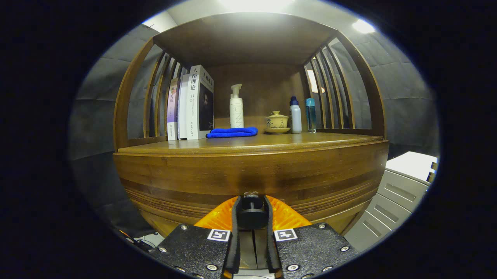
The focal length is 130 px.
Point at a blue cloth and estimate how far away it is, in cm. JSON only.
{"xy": [235, 132], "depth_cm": 34.8}
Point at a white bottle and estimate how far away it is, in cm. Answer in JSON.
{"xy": [235, 101], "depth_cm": 38.2}
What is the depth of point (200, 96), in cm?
33.0
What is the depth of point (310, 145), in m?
0.15
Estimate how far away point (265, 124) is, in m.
0.50
